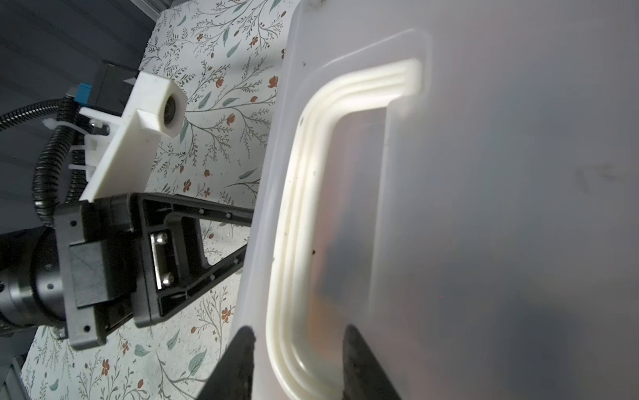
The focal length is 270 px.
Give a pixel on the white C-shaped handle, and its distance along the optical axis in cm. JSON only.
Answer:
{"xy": [303, 204], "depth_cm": 12.8}

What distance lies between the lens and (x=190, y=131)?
382 mm

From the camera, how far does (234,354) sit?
78mm

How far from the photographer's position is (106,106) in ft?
0.496

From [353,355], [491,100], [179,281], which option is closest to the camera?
[353,355]

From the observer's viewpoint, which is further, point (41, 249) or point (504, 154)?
point (41, 249)

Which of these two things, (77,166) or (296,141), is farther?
(77,166)

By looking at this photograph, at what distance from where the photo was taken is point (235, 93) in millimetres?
356

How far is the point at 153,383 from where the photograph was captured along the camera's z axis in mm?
298

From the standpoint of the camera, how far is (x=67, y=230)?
0.383ft

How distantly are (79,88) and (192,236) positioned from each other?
11.7 centimetres

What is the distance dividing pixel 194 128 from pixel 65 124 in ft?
0.764

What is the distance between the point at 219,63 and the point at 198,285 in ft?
1.145

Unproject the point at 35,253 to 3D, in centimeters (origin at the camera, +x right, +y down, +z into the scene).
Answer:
(-15.9, 2.8, 13.8)

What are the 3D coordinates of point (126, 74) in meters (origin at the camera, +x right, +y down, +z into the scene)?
(-0.120, -0.073, 0.153)

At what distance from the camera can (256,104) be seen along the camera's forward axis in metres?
0.331

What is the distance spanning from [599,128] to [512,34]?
0.138ft

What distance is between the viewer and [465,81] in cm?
10.5
